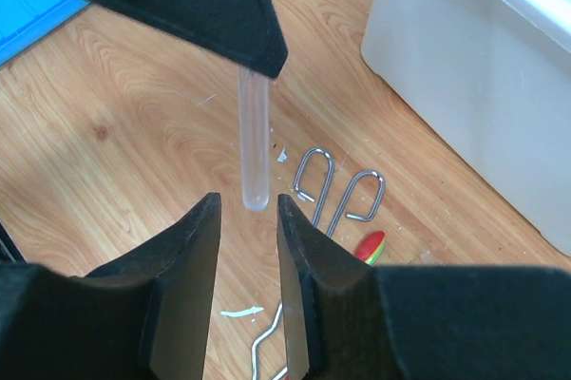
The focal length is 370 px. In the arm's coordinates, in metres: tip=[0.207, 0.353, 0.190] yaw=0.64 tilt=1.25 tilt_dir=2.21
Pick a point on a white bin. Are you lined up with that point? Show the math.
White bin: pixel (476, 72)
Going straight down, the gripper lands at: (257, 256)
Error right in the image ≈ 0.152 m
Error up in the image ≈ 0.111 m
Image right, in the arm's axes = (cos(yaw), sin(yaw)) = (cos(0.64), sin(0.64)) = (0.802, 0.597)
Image up, in the arm's axes = (-sin(yaw), cos(yaw)) = (-0.597, 0.802)
Move = error right * image right + error up * image up = 0.152 * (0.802, 0.597) + 0.111 * (-0.597, 0.802) = (0.056, 0.180) m
Target = tip + move = (0.207, 0.353) + (0.056, 0.180) = (0.263, 0.533) m
Length of the move = sqrt(0.056^2 + 0.180^2) = 0.189 m
Lined up (within 0.02 m)? 0.189 >= 0.02, so no
